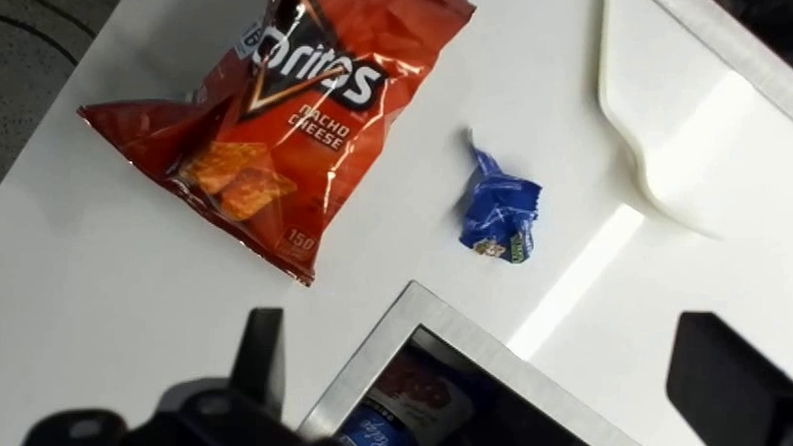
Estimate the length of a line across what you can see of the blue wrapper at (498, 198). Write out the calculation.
Actual span: about 3.4 cm
Opposite edges: (471, 196), (537, 201)
Span in pixels = sqrt((537 - 471)^2 + (201 - 196)^2) = 66 px
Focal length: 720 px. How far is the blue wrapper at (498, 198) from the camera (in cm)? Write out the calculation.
Depth = focal length * actual span / span in pixels = 720 * 3.4 / 66 = 37.1 cm
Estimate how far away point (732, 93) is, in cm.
36.6
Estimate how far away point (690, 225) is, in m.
0.372
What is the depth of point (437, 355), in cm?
39.1
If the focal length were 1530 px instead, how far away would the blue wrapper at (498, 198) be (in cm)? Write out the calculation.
Depth = focal length * actual span / span in pixels = 1530 * 3.4 / 66 = 78.8 cm
